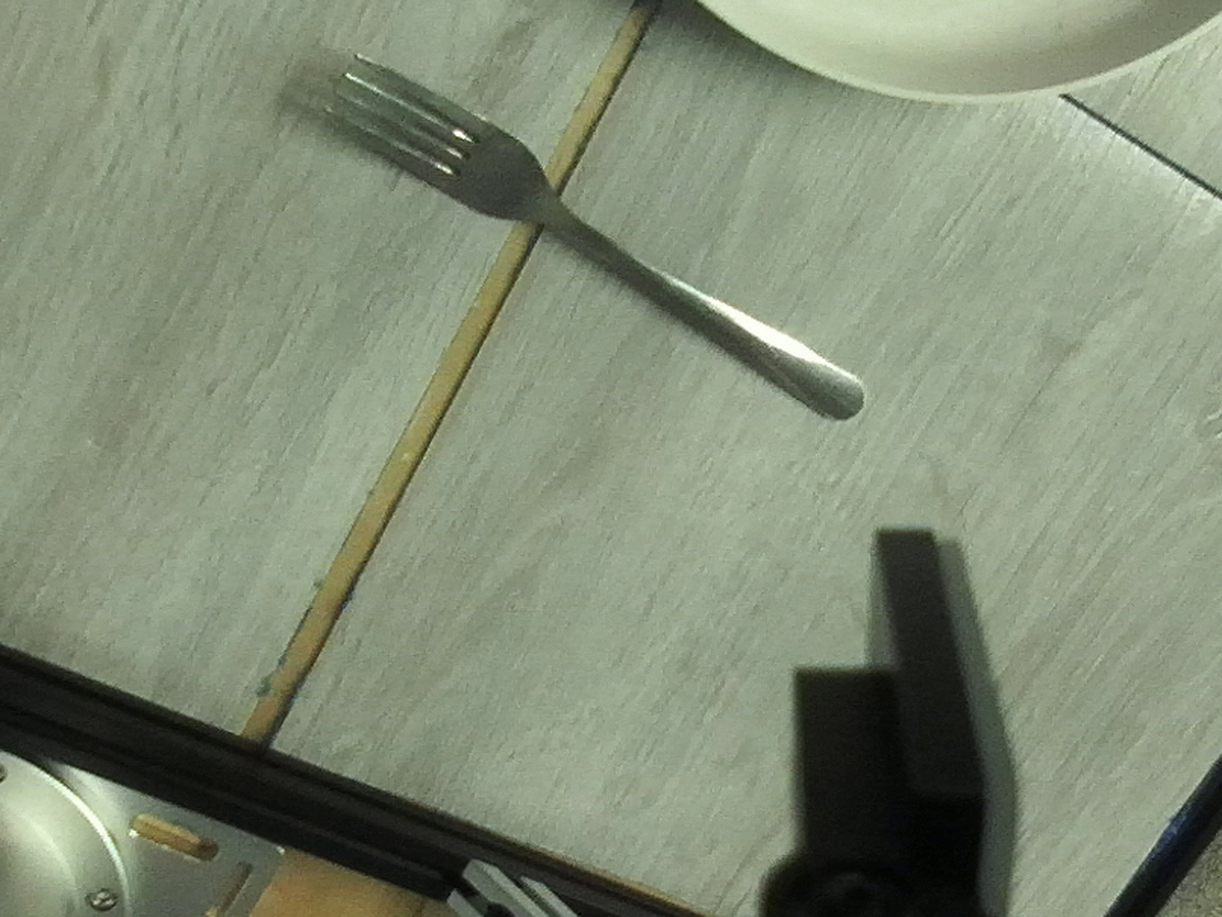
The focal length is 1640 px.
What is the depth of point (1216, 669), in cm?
58.0
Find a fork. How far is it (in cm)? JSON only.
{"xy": [452, 150], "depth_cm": 45.8}
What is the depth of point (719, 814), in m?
0.57
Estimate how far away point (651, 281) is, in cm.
48.3
